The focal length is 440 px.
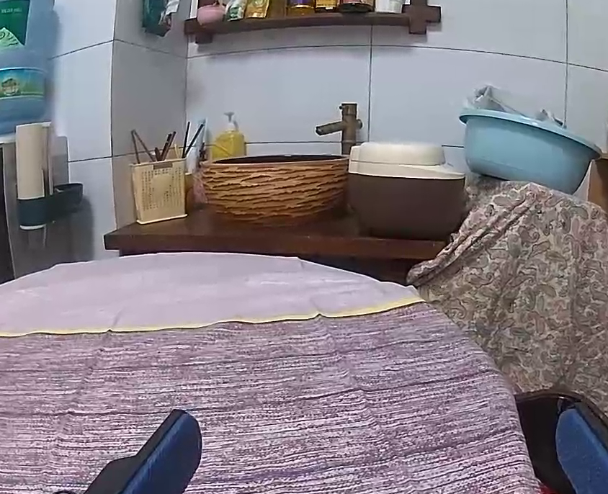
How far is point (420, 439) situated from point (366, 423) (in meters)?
0.04

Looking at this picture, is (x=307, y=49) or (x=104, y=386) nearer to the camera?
(x=104, y=386)

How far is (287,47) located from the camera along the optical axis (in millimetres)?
1265

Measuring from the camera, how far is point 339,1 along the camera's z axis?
110.2cm

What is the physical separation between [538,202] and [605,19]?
81.4 centimetres

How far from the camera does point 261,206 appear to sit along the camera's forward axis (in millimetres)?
952

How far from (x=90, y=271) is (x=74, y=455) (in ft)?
1.51

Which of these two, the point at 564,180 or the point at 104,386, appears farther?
the point at 564,180

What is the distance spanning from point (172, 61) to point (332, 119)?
1.759 feet

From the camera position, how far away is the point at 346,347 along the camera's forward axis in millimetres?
438

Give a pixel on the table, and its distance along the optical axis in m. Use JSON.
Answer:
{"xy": [212, 451], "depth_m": 0.286}

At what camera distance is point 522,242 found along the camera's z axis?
793mm

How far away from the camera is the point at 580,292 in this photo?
30.91 inches

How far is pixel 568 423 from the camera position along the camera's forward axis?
8.9 centimetres

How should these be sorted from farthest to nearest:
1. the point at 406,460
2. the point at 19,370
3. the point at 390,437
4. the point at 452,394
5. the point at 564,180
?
1. the point at 564,180
2. the point at 19,370
3. the point at 452,394
4. the point at 390,437
5. the point at 406,460

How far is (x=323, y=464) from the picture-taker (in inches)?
10.67

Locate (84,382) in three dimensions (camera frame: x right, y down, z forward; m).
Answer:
(-0.212, 0.120, 0.367)

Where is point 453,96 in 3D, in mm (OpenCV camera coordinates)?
(421, -450, 1190)
